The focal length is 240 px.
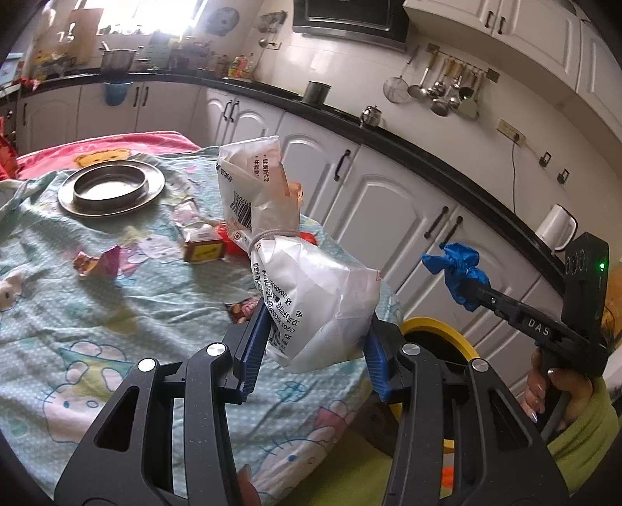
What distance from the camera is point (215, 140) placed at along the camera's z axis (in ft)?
4.130

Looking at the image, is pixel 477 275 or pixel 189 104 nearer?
pixel 477 275

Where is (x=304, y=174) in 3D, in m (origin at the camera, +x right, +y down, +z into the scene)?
(-0.025, -0.304, 0.965)

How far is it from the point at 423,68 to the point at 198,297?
148.7cm

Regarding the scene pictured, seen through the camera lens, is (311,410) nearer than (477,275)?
Yes

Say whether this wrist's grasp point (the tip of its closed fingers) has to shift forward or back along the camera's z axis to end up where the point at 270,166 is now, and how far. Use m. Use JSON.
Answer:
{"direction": "forward", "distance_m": 0.027}

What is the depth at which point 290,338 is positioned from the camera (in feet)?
0.324

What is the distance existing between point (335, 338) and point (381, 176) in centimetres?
78.4

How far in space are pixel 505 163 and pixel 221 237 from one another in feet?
4.357

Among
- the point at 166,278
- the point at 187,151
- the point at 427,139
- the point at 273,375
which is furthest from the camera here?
the point at 427,139

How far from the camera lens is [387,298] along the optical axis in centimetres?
35.4

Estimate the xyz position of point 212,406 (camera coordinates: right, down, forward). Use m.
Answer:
(-0.027, 0.043, 0.050)

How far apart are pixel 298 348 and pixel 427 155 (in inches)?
51.45

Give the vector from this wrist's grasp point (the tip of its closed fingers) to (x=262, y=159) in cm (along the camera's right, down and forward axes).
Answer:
(-3.3, -9.7, 2.7)

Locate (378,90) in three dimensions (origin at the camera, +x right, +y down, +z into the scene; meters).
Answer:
(0.399, -0.928, 1.157)

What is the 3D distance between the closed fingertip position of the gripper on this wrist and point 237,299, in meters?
0.142

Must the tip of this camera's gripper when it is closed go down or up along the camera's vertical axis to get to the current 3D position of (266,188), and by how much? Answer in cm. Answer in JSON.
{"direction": "up", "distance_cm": 7.4}

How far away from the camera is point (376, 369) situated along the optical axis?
0.078 meters

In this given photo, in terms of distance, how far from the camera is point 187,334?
18.9cm

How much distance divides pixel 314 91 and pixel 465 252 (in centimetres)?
127.4

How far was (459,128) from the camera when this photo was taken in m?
0.971

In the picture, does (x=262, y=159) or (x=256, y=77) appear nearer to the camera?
(x=262, y=159)

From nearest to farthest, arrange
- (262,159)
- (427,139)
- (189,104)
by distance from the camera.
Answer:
1. (262,159)
2. (427,139)
3. (189,104)

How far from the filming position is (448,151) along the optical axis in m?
1.051

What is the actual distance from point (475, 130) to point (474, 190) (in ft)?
1.075

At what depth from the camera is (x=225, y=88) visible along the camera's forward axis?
1089 millimetres

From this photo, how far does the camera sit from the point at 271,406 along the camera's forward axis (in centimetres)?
16.4
